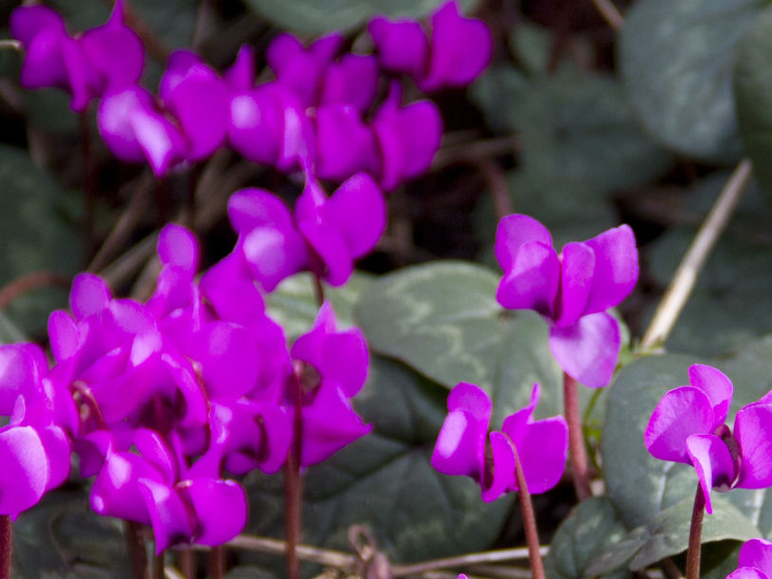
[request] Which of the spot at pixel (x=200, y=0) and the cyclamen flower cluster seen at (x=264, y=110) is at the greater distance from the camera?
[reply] the spot at pixel (x=200, y=0)
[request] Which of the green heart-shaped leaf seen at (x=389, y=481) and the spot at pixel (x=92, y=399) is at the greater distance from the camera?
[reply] the green heart-shaped leaf seen at (x=389, y=481)
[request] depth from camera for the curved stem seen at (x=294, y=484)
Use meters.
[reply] about 0.302 m
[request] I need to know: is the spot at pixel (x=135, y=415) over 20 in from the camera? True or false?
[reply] false
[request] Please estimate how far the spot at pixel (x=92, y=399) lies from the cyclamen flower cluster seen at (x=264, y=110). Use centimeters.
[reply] about 8.4 cm
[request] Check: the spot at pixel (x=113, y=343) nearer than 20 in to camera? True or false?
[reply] true
